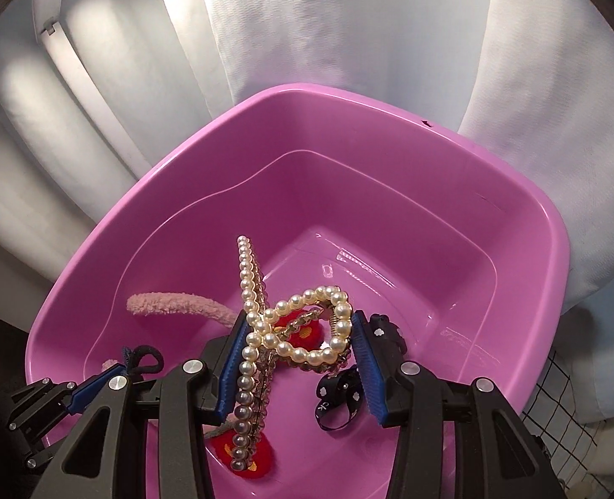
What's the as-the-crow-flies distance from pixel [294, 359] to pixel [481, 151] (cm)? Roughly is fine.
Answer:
15 cm
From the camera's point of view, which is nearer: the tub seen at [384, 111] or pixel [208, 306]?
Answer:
the tub seen at [384, 111]
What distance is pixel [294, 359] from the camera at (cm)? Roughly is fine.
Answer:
9 cm
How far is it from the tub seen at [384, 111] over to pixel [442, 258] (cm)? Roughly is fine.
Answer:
13 cm
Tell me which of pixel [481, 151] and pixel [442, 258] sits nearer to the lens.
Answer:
pixel [481, 151]
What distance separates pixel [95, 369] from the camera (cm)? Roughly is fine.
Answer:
17 cm
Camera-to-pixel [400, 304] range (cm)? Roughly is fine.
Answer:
27 cm
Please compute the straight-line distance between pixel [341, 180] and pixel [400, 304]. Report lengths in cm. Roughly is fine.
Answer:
14 cm
